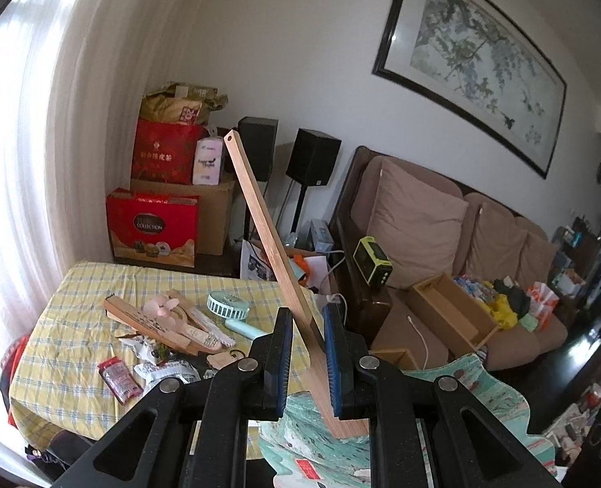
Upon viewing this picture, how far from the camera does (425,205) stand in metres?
1.04

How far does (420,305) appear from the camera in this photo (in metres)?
0.89

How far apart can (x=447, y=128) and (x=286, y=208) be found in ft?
3.35

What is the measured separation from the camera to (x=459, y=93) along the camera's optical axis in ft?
3.43

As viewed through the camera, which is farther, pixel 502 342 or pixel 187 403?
pixel 502 342

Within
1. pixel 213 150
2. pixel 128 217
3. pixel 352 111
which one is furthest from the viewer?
pixel 352 111

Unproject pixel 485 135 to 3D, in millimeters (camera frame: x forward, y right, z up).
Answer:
(1170, 1142, 678)

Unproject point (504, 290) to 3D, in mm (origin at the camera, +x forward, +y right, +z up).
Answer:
(1050, 1117, -252)

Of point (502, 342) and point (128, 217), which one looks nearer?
point (128, 217)

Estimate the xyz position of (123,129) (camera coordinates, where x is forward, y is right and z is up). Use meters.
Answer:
(0.606, -0.566, 0.364)

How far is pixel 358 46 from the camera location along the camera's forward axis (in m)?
0.93

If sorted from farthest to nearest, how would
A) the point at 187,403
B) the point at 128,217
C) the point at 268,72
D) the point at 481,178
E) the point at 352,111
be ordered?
1. the point at 481,178
2. the point at 352,111
3. the point at 268,72
4. the point at 128,217
5. the point at 187,403

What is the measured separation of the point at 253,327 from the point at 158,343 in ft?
0.58

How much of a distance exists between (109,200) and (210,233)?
400 mm

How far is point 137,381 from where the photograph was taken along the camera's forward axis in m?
0.29

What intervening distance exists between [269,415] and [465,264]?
1491 mm

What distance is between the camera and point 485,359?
76.1 cm

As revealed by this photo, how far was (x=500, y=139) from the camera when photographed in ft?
3.87

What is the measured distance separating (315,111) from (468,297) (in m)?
1.09

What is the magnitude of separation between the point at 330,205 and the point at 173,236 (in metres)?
0.84

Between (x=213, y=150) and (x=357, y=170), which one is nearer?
(x=213, y=150)

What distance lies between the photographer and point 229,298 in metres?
0.48

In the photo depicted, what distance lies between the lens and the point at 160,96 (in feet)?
2.20
